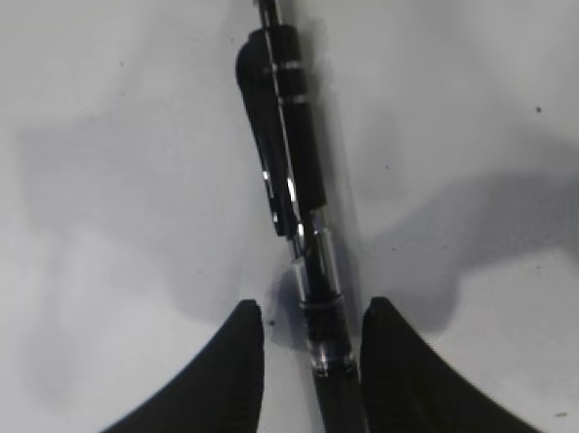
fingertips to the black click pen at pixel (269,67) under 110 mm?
Yes
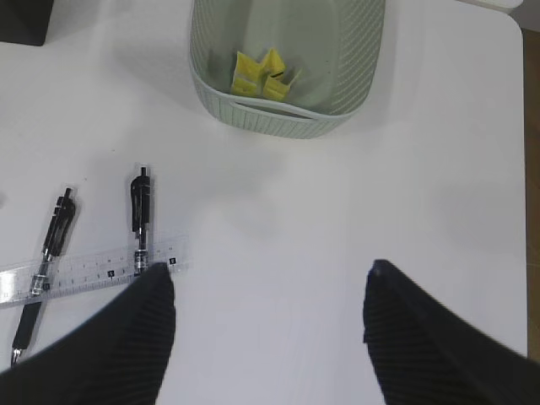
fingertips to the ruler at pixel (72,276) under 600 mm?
Yes
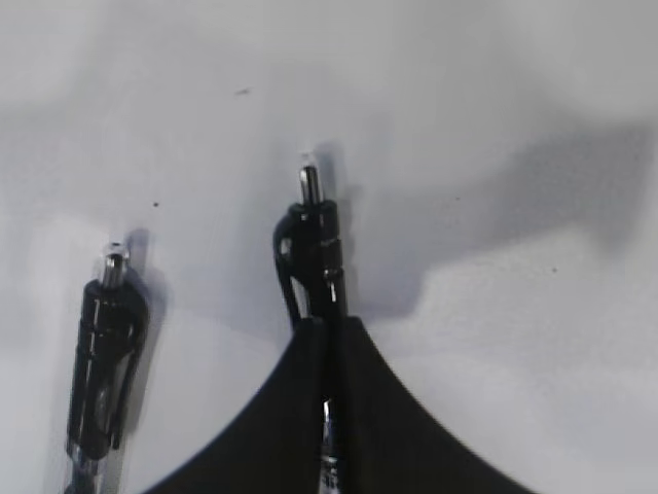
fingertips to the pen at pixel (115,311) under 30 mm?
No
